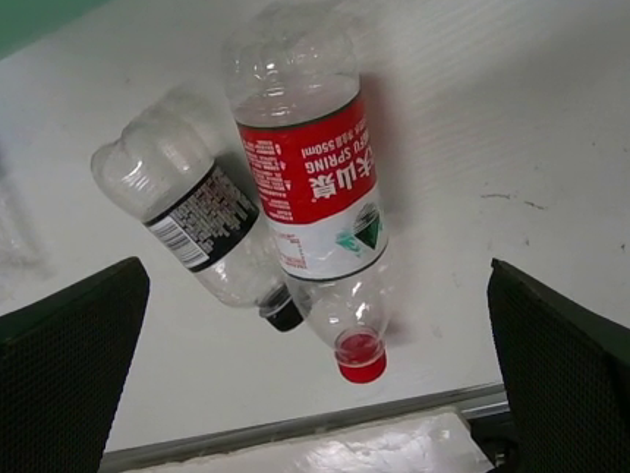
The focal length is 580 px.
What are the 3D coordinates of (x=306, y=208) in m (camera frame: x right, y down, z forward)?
(-0.004, -0.014, 0.279)

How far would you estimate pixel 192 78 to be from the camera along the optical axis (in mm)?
327

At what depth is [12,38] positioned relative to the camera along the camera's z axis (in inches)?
7.79

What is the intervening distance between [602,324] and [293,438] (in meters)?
0.452

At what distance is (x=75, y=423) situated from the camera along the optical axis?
0.114 metres

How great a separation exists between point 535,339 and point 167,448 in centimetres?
55.3

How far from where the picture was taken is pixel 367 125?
28.4 cm

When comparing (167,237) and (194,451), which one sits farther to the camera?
(194,451)

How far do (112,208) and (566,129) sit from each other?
299mm

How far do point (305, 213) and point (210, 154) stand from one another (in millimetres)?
86

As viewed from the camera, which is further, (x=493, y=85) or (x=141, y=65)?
(x=141, y=65)

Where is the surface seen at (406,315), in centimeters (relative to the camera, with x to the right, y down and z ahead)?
(6.2, 5.3, 39.1)

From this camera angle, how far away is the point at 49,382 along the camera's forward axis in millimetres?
103

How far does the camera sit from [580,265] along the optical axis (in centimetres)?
32.8

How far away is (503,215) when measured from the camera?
12.73 inches

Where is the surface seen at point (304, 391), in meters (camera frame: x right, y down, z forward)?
(-0.009, 0.125, 0.474)

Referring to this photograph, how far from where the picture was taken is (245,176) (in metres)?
0.357

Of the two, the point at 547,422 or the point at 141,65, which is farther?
the point at 141,65

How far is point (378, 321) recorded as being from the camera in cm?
34.8

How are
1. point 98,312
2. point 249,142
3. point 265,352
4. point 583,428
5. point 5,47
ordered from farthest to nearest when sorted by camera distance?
point 265,352, point 249,142, point 5,47, point 98,312, point 583,428

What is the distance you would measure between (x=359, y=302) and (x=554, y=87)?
0.154 meters

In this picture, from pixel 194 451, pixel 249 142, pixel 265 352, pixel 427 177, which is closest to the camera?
pixel 249 142

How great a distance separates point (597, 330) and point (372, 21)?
0.222m
